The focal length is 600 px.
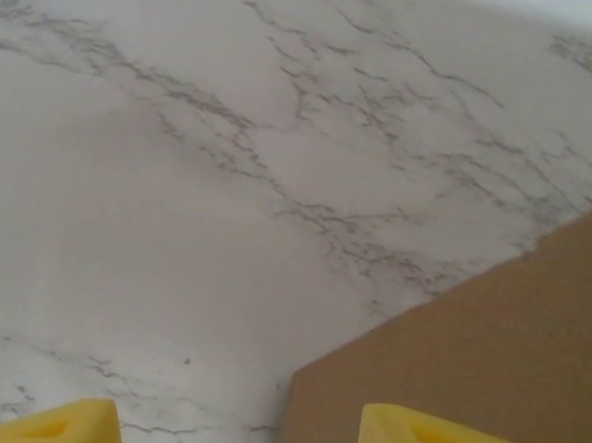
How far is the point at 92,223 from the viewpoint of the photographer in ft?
0.619

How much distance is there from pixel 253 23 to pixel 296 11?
21mm

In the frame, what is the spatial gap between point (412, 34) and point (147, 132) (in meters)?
0.130

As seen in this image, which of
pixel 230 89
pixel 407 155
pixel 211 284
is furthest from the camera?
pixel 407 155

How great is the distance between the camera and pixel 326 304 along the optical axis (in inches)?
8.42

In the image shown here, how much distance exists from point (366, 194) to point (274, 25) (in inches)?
3.04

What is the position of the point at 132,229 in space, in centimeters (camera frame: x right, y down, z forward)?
(-5.4, 0.3, 19.4)

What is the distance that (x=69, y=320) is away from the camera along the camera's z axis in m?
0.177

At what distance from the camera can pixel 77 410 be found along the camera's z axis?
0.082m

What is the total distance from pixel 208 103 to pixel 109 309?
0.084 m

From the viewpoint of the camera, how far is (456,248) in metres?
0.244

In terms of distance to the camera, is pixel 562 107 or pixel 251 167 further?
pixel 562 107

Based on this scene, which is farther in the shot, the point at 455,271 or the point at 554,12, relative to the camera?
the point at 554,12

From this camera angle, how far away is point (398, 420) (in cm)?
8.4

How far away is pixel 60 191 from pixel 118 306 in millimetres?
42

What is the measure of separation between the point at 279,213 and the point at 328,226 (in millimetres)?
20

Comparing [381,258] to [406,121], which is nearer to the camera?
[381,258]

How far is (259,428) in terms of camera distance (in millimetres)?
191

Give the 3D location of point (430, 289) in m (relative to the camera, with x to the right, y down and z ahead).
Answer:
(0.051, 0.026, 0.234)

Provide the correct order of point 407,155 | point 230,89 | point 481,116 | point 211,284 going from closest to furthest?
1. point 211,284
2. point 230,89
3. point 407,155
4. point 481,116

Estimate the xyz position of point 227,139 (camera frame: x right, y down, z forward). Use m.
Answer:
(-0.025, -0.030, 0.218)

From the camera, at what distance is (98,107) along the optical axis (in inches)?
7.95

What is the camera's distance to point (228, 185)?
21.3cm
